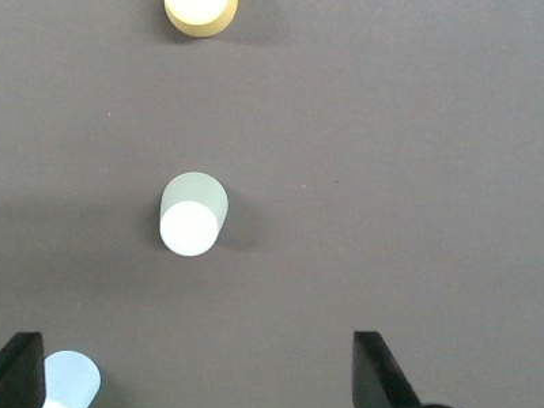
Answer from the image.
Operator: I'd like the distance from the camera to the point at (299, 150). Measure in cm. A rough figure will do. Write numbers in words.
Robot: Fifty-eight centimetres.
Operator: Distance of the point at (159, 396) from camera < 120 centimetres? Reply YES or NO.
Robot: YES.
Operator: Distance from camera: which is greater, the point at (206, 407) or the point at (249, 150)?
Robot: The point at (206, 407).
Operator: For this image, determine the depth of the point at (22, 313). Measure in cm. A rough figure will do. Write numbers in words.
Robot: Sixty-one centimetres.
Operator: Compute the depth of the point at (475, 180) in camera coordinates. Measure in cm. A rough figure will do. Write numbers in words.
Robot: Sixty-one centimetres.
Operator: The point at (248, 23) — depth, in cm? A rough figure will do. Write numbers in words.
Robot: Fifty-four centimetres.
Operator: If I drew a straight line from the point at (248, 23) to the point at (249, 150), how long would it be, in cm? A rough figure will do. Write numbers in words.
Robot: Thirteen centimetres.
